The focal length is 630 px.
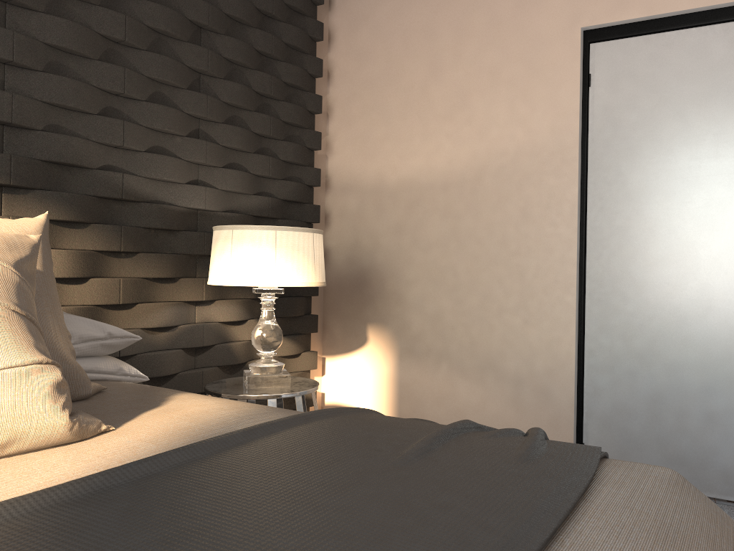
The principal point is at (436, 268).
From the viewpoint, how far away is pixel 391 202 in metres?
3.42

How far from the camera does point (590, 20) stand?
115 inches

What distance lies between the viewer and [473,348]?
10.4 ft

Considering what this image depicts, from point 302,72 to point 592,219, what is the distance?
1670mm

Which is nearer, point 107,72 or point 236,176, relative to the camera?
point 107,72

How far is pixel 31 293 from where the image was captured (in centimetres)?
124

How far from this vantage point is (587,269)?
296 cm

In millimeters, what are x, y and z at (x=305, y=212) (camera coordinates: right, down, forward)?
(-697, -305, 3368)

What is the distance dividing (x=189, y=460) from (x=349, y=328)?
255 centimetres

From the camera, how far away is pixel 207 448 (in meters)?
1.04

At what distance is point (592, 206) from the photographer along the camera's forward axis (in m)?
2.95

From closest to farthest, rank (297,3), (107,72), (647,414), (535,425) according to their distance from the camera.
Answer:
(107,72) < (647,414) < (535,425) < (297,3)

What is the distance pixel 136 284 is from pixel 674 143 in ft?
7.63

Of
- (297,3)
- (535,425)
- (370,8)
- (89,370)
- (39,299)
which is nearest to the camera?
(39,299)

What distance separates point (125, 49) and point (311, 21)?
3.91 feet

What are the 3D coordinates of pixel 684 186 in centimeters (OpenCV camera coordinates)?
(109, -36, 276)

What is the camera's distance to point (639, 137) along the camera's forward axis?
2.86m

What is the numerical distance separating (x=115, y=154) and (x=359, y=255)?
142 cm

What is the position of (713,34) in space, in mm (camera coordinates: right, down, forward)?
(1194, -1011, 2712)

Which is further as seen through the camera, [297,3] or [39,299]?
[297,3]

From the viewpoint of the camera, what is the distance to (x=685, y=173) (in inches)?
109

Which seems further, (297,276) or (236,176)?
(236,176)

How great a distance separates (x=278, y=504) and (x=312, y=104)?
2.86m
